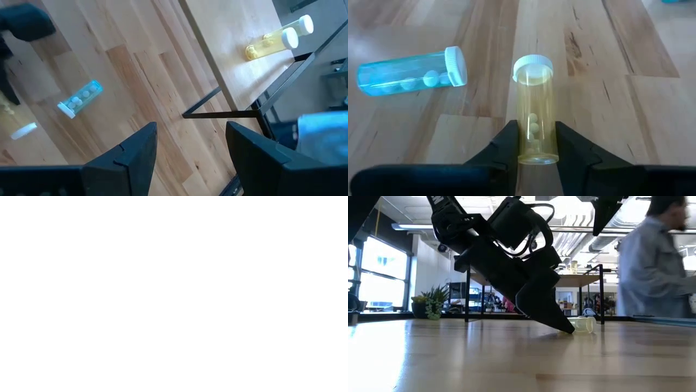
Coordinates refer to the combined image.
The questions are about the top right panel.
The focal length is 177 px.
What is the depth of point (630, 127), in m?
0.108
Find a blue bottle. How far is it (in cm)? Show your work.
Pixel: (410, 73)
Edge pixels: (409, 56), (413, 91)
Size in pixels = sqrt((413 - 409)^2 + (91 - 56)^2) = 35 px
Physical size ≈ 2.2 cm
Distance = focal length * physical size / size in pixels = 177 * 2.2 / 35 = 11.1 cm
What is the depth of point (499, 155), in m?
0.065
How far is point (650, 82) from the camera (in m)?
0.124
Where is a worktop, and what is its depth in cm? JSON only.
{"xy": [609, 125], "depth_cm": 10.8}
